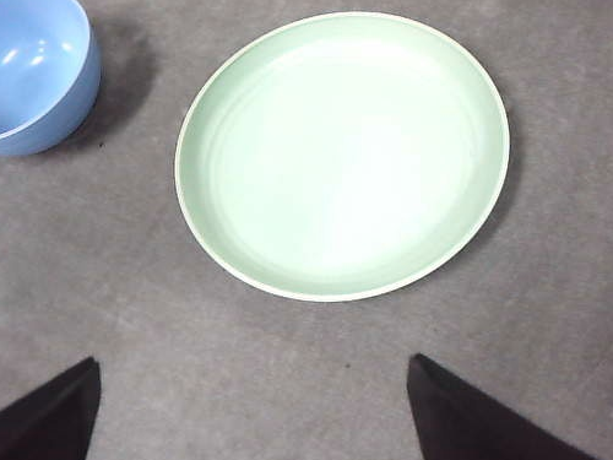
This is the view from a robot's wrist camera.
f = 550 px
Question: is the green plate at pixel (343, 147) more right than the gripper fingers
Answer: yes

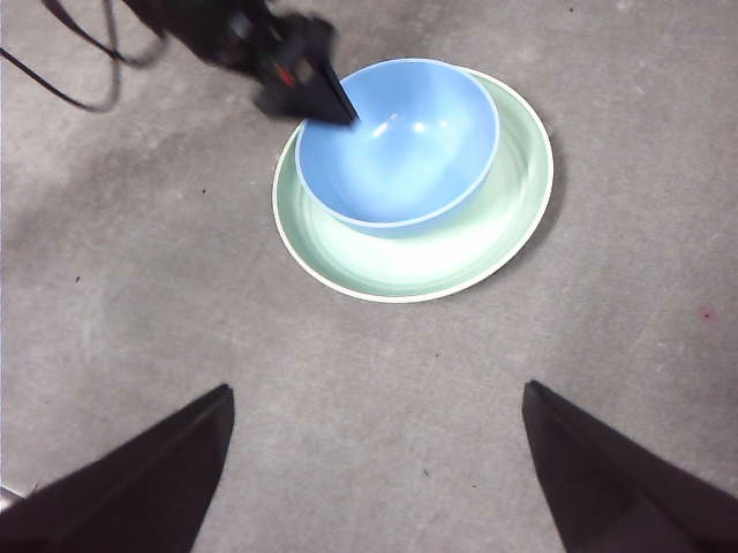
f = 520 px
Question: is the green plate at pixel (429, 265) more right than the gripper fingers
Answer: yes

